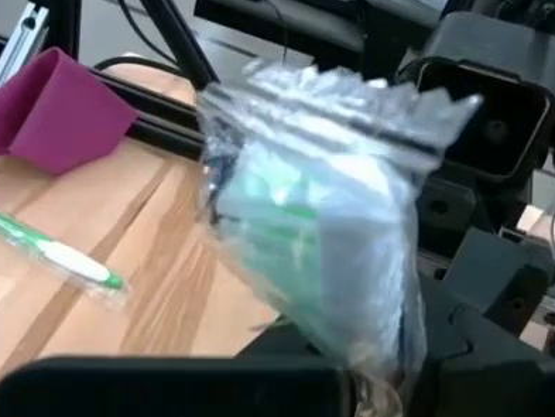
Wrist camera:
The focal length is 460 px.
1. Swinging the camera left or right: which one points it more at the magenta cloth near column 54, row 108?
Left.
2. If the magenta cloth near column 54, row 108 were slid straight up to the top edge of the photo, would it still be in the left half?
Yes.
